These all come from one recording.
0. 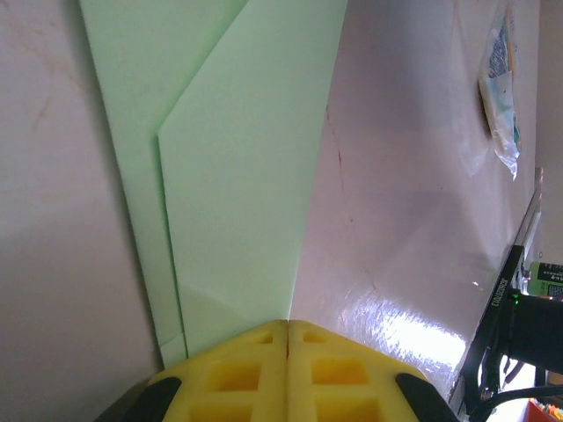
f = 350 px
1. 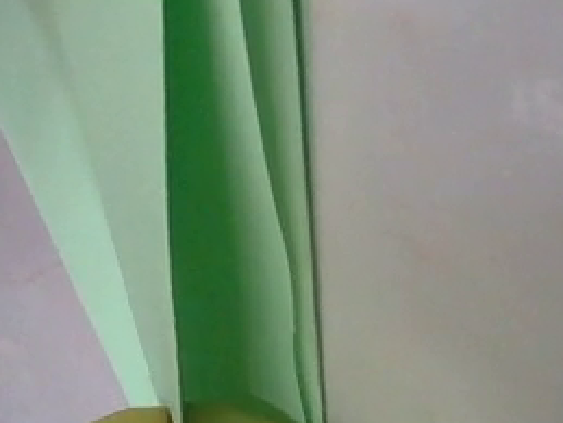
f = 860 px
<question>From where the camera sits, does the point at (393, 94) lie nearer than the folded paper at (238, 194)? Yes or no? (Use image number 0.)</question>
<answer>No.</answer>
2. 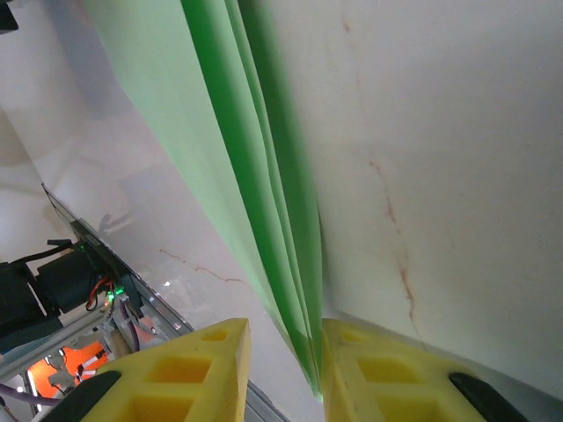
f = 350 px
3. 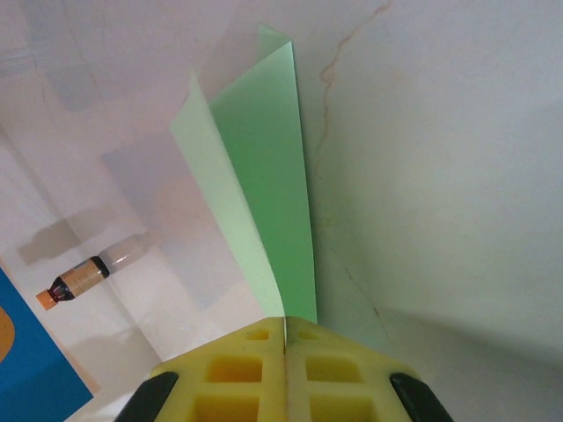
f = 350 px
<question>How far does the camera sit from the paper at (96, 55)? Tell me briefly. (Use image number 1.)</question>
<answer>Around 9.3 centimetres.</answer>
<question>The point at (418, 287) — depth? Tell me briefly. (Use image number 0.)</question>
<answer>The camera is 17.9 centimetres from the point at (418, 287).</answer>
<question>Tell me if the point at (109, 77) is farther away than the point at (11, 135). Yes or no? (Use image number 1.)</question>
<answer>No.</answer>
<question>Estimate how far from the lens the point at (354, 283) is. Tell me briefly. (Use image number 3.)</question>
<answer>Maybe 11.5 centimetres.</answer>
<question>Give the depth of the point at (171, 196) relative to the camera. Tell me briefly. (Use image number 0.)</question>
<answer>About 7.1 centimetres from the camera.</answer>
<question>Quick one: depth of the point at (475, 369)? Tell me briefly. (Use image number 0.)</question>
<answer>Approximately 26.9 centimetres.</answer>
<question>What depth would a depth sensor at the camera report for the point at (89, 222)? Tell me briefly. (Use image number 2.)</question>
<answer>39.2 centimetres or so.</answer>
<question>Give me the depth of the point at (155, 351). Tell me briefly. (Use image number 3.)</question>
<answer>About 71.1 centimetres.</answer>
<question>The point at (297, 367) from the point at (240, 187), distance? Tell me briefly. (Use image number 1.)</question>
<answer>Looks like 1.9 centimetres.</answer>
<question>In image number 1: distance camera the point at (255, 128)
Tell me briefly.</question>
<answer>7.6 centimetres, roughly.</answer>
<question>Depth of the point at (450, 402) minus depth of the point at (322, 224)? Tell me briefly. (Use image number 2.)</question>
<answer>Approximately -2.9 centimetres.</answer>
